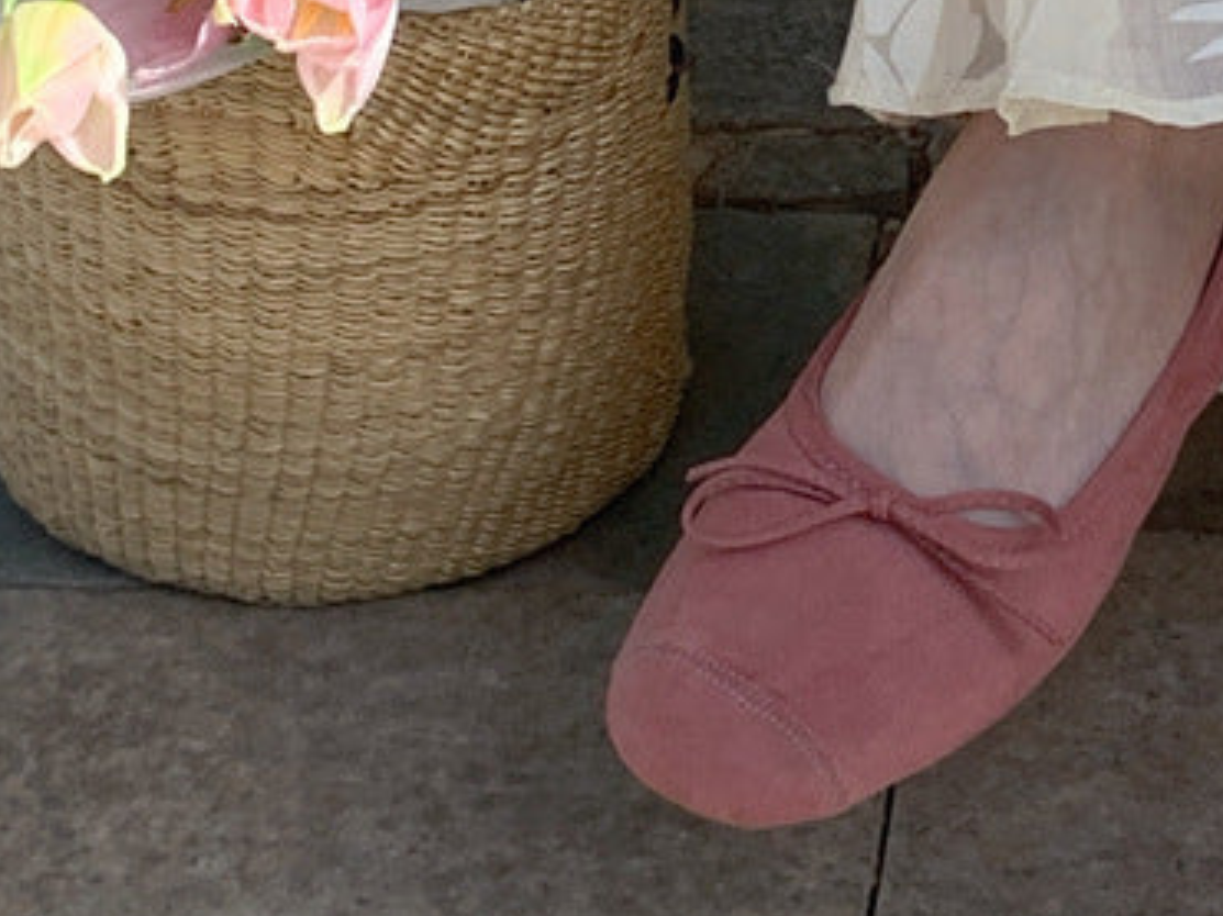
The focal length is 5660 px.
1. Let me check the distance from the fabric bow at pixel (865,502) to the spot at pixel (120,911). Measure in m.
0.18 m
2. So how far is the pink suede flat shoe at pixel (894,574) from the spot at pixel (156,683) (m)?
0.19 m
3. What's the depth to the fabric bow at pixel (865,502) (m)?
1.20 m
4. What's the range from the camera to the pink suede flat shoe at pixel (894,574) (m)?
1.20 m
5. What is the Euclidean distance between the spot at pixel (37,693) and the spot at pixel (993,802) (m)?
0.22 m
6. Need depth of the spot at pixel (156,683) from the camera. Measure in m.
1.27 m
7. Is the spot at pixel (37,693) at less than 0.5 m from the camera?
no
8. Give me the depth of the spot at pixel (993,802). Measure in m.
1.25 m
